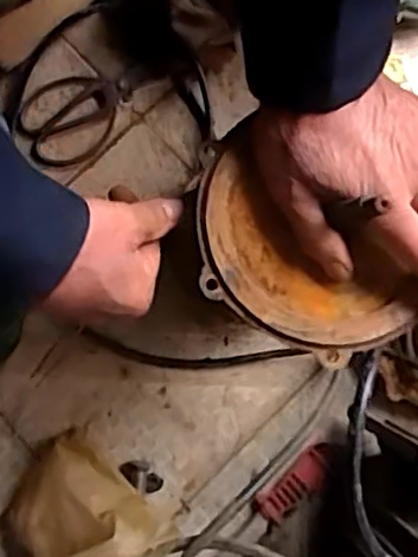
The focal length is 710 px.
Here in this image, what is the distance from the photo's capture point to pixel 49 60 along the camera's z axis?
0.728 meters

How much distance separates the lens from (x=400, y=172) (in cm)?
41.7

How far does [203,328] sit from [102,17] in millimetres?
350

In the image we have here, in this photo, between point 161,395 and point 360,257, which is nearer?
point 360,257

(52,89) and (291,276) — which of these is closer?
(291,276)

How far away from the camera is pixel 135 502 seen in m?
0.657

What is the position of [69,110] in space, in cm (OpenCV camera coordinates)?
(-15.0, -18.0, 73.9)

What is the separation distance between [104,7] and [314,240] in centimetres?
43.5

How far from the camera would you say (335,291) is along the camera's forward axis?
454 mm

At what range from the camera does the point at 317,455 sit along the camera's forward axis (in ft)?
2.497

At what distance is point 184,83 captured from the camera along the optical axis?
2.436ft

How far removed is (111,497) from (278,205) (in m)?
0.348

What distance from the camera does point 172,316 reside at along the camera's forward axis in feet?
2.482

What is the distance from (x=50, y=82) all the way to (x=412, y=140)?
0.439 m

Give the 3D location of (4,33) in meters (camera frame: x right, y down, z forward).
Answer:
(-0.211, -0.252, 0.688)

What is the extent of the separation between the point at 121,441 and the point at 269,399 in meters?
0.155

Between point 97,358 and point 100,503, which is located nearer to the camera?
point 100,503

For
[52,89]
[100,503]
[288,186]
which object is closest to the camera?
[288,186]

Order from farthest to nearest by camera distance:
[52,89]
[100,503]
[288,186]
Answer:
[52,89], [100,503], [288,186]

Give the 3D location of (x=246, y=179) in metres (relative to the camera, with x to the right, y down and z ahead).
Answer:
(0.023, -0.062, 0.442)

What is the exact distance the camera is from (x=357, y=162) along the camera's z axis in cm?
41.1

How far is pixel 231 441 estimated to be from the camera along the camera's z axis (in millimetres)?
772
